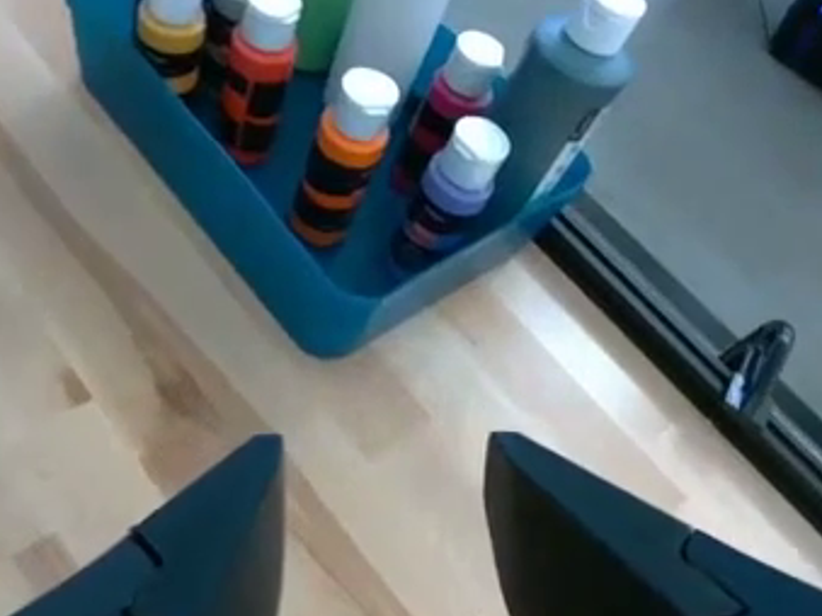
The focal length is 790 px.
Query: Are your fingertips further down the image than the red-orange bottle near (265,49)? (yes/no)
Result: Yes.
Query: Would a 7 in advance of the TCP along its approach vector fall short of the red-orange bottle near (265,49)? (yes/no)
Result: yes
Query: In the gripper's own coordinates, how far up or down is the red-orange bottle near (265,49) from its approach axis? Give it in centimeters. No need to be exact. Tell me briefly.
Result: It's 5 cm up in the gripper's frame.
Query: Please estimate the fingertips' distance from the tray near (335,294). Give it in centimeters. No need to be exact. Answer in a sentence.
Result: The straight-line distance between the gripper tips and the tray near (335,294) is 23 cm.
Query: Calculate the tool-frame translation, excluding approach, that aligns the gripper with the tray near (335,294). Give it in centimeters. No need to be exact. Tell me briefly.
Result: Go 1 cm left and 5 cm down.
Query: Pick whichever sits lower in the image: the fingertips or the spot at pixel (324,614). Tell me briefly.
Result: In the image, the spot at pixel (324,614) appears lower than the fingertips.
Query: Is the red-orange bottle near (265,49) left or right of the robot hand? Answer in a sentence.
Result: To reach the red-orange bottle near (265,49), the hand has to go left.
